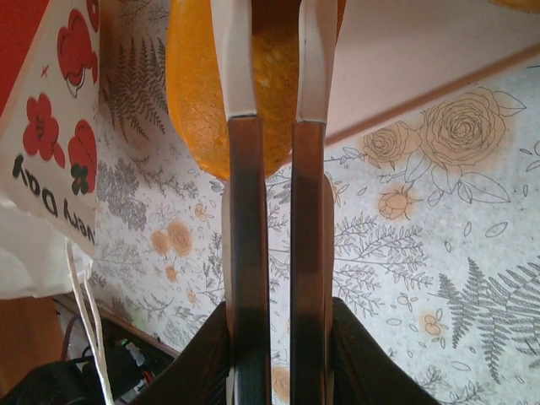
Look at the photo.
Q1. What's the camera's distance to the long orange roll at column 198, row 110? Give it in centimetres.
A1. 11.6 cm

Q2. Range to the point at column 21, row 361? Give it in centimetres.
A2. 63.4 cm

Q3. From where the camera sits, does the point at column 44, row 352 lie nearer than the point at column 426, row 170?
A3. no

